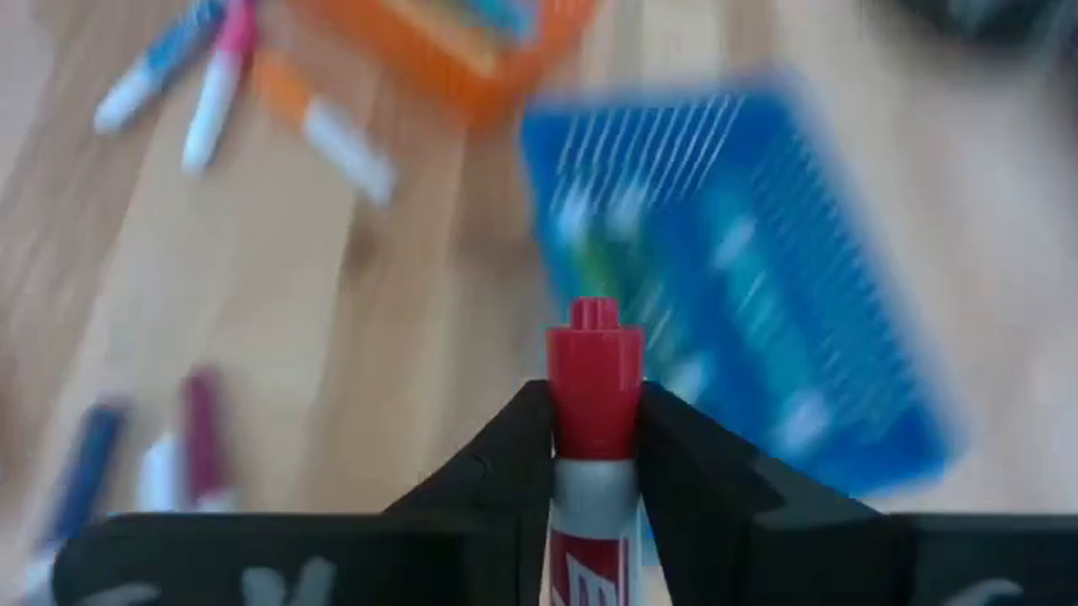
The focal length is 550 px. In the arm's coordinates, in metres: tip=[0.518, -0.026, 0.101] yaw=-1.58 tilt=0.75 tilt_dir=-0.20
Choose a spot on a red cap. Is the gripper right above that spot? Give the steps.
Red cap: pixel (593, 364)
Where the gripper would land: (595, 399)
Gap right in the image ≈ -0.005 m
Gap up in the image ≈ 0.003 m
Image right, in the arm's axes = (cos(yaw), sin(yaw)) = (cos(-1.58), sin(-1.58)) = (-0.009, -1.000)
Image up, in the arm's axes = (-sin(yaw), cos(yaw)) = (1.000, -0.009)
Move = gap right · image right + gap up · image up = -0.005 · (-0.009, -1.000) + 0.003 · (1.000, -0.009) = (0.003, 0.005) m
Target = tip + move = (0.518, -0.026) + (0.003, 0.005) = (0.521, -0.021) m
Distance to move = √(0.003² + 0.005²) = 0.006 m
Lined up (within 0.02 m)? 0.006 < 0.02, so yes
